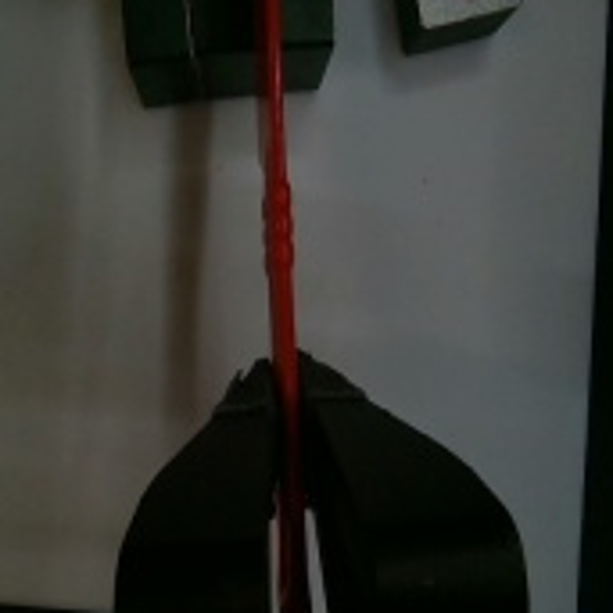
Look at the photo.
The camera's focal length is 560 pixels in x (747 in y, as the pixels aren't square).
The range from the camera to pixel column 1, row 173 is 19 centimetres.
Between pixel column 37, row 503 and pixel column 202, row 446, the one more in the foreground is pixel column 202, row 446.
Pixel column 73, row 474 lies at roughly 19 centimetres from the camera.
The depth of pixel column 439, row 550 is 7 centimetres.
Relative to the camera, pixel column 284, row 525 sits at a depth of 11 centimetres.
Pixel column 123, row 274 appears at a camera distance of 20 centimetres.
